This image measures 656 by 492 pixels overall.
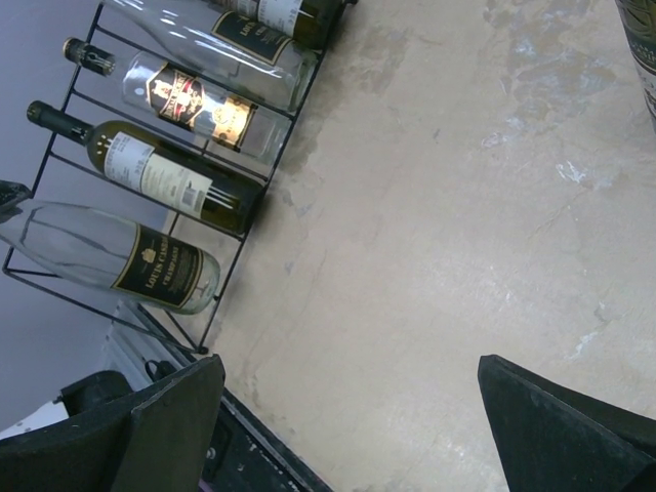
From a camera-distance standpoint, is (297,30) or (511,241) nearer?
(511,241)

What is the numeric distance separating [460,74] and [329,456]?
1.340ft

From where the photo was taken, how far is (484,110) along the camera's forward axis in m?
0.410

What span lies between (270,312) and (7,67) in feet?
1.628

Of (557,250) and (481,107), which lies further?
(481,107)

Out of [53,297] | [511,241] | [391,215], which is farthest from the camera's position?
[53,297]

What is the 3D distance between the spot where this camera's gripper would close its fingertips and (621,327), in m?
0.254

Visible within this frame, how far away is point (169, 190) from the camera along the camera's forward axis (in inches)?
21.56

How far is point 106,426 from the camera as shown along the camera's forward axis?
81 mm

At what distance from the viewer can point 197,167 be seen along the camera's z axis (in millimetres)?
548

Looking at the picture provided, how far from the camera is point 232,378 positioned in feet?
1.905

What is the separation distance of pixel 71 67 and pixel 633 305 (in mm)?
766

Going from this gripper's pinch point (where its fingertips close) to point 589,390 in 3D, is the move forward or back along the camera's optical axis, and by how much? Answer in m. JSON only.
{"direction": "forward", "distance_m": 0.160}

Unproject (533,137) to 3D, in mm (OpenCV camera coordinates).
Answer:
(177, -93, 373)

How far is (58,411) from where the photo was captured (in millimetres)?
506

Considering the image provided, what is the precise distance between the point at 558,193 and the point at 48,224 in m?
0.473

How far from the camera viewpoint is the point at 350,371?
0.455 m

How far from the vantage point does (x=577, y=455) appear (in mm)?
78

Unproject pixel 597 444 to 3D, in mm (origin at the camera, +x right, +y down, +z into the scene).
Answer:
(46, 34, 72)

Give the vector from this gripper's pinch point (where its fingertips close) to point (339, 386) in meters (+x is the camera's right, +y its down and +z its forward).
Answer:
(0.005, 0.108, 0.314)

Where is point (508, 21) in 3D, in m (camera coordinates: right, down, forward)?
(0.172, -0.214, 0.412)

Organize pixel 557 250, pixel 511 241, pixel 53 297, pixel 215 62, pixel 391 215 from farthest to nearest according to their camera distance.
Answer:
pixel 53 297 > pixel 215 62 > pixel 391 215 > pixel 511 241 > pixel 557 250

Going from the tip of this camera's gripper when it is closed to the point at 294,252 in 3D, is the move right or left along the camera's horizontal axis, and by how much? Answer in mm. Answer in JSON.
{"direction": "left", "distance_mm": 47}

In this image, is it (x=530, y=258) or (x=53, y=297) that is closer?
(x=530, y=258)

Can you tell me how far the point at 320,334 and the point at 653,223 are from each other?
328 millimetres

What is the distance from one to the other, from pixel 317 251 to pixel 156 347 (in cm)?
35.7

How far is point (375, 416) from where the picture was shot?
424 mm
